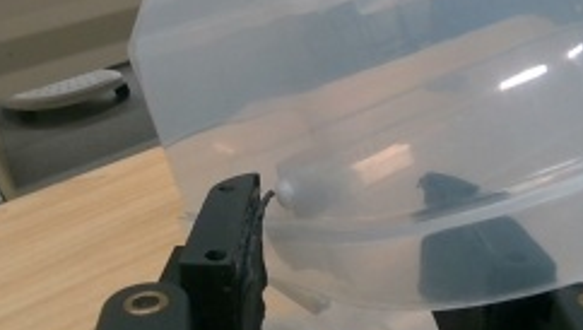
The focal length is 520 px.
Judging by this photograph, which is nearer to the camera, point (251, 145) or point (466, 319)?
point (466, 319)

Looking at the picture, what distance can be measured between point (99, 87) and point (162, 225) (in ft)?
5.261

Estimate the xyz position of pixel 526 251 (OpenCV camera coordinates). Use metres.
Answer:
(0.035, 0.013, 0.077)

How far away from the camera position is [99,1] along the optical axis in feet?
4.316

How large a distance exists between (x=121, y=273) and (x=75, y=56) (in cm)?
112.8

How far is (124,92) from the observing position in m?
1.983

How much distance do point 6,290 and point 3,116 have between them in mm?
1789

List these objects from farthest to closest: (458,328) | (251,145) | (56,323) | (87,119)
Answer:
(87,119) > (56,323) > (251,145) > (458,328)

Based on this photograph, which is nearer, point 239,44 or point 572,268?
point 572,268

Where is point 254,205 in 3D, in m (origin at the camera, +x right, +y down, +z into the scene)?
(-0.007, 0.008, 0.103)

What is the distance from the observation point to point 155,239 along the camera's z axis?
0.385 meters

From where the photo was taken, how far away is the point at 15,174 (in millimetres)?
1588

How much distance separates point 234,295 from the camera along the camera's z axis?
7.6cm

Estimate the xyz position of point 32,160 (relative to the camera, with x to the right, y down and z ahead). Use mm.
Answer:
(-818, -14, 1648)

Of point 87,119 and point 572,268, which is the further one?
point 87,119

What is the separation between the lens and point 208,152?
0.191 meters

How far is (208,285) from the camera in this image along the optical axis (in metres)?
0.076

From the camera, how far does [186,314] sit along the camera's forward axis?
0.068 m

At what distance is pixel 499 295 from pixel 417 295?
0.042 ft

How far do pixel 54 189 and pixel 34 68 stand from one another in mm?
989

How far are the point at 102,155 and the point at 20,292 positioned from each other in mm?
1357

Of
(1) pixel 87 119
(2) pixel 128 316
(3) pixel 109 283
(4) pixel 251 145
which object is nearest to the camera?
(2) pixel 128 316

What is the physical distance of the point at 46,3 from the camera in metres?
1.255
